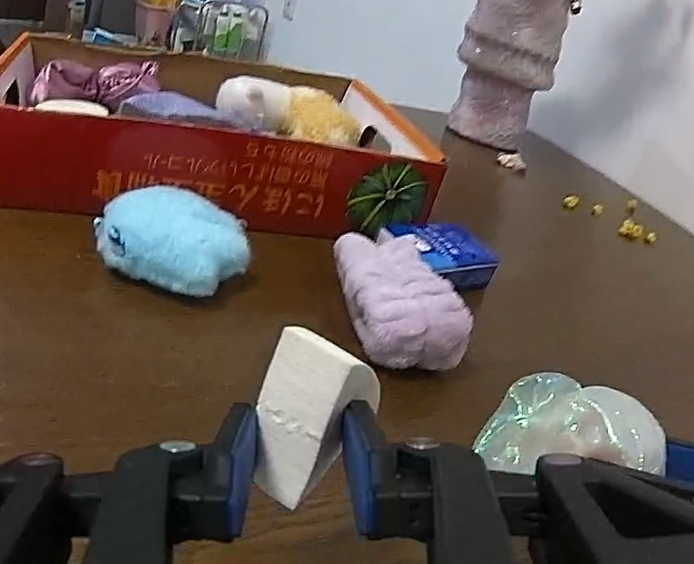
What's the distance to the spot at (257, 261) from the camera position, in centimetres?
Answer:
Looks like 40.1 cm.
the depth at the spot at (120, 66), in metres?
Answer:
Estimated at 0.527 m.
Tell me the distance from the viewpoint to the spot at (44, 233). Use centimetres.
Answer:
It's roughly 35.7 cm from the lens.
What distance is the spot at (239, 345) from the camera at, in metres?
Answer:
It's about 0.322 m away.
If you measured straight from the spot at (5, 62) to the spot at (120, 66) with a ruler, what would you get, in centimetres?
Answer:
About 12.9 cm apart.
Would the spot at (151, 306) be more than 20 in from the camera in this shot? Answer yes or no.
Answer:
No.
